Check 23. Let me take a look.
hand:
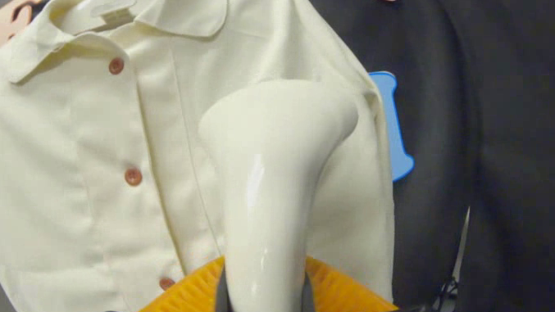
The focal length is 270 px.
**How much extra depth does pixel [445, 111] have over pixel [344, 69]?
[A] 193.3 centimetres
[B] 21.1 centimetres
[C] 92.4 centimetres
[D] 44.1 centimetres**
[D]

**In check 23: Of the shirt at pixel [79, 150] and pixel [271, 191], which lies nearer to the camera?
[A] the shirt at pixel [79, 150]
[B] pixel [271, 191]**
[B]

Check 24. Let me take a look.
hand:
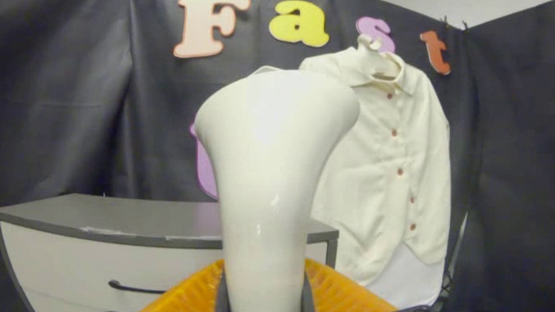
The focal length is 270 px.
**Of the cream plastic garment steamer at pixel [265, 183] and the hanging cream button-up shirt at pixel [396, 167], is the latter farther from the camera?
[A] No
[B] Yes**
[B]

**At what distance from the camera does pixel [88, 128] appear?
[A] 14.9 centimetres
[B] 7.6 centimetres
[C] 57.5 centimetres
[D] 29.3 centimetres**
[C]

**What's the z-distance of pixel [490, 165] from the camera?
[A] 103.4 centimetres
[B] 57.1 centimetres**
[A]

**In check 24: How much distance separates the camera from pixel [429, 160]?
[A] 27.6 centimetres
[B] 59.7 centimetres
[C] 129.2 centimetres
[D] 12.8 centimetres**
[B]

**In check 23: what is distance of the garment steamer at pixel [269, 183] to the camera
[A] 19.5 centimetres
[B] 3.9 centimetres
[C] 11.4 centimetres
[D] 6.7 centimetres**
[C]

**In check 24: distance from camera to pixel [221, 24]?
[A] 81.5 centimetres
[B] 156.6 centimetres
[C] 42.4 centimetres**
[A]

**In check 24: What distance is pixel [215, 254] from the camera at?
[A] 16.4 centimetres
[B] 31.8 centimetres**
[B]

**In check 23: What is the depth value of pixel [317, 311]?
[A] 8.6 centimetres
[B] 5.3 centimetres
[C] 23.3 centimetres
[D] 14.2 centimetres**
[A]

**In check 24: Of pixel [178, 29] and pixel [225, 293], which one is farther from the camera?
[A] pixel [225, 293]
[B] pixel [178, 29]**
[B]

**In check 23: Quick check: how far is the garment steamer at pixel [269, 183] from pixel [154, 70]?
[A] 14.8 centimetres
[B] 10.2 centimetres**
[A]

